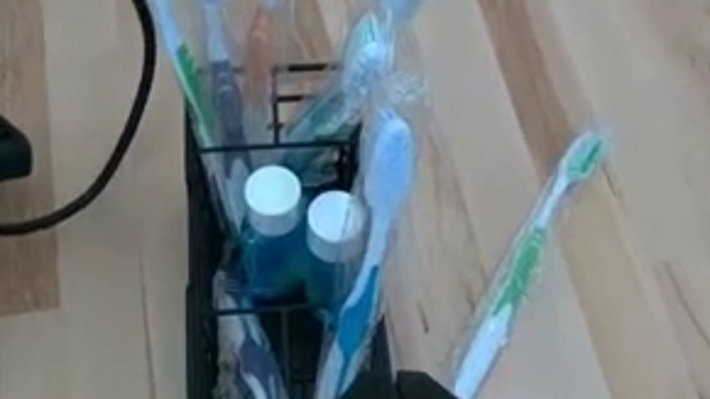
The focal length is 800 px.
Input: How much distance separates the camera from the spot at pixel (422, 319)? Give it in centimetres.
Output: 40.5
Input: Find the depth of the spot at pixel (8, 150). Give it in centimetres.
Output: 37.6
Input: Where along the depth axis is the spot at pixel (427, 57), counting from the camera? Give it in centimetres.
Output: 48.4
Input: Work out whether the spot at pixel (219, 250) or the spot at pixel (468, 175) is the more distant one.
Output: spot at pixel (468, 175)
Input: Now find how far the spot at pixel (8, 150) is from the spot at pixel (8, 194). Give it in centimetres.
Output: 5.8
Input: How far is the spot at pixel (637, 104) to the spot at pixel (422, 319)? Give it in centimetres.
Output: 18.8
Input: How far off is the spot at pixel (8, 194) from whoever took this picture? Give it in centimetres.
Output: 42.5
